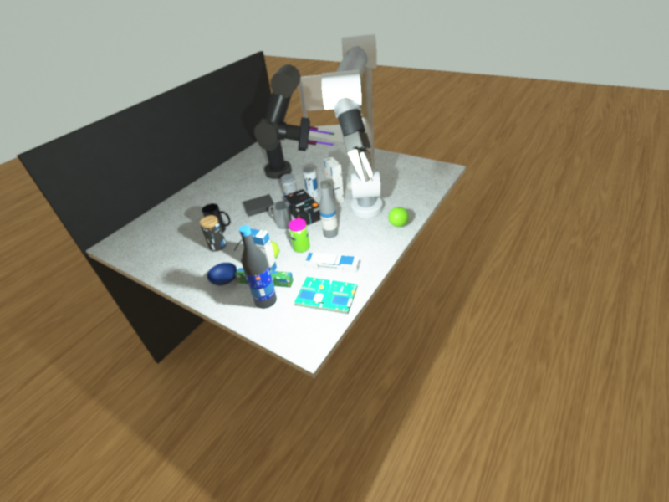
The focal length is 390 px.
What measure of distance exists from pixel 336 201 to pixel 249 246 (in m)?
0.641

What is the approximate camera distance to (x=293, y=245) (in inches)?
57.73

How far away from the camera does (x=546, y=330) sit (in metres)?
2.062

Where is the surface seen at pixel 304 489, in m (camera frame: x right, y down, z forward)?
(-0.120, 0.964, 1.594)

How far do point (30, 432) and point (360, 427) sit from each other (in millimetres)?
1582

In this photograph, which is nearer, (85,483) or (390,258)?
(390,258)

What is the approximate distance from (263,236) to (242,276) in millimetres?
167

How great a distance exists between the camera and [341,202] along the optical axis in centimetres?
170.8

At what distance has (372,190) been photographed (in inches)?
60.43

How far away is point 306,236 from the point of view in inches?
56.80

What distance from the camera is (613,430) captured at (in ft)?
5.435

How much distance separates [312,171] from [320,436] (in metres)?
1.159

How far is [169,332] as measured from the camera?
2.127 meters

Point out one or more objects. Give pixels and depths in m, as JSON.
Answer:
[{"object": "box", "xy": [303, 207], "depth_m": 1.593}, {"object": "book", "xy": [326, 294], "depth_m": 1.282}, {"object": "bottle", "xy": [257, 271], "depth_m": 1.176}, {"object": "bowl", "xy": [222, 274], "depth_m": 1.425}]

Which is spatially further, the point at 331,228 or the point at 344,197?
the point at 344,197

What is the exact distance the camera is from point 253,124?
86.53 inches

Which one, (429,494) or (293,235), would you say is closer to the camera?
(293,235)

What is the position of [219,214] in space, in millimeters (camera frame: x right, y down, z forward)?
(-459, -145, 1577)
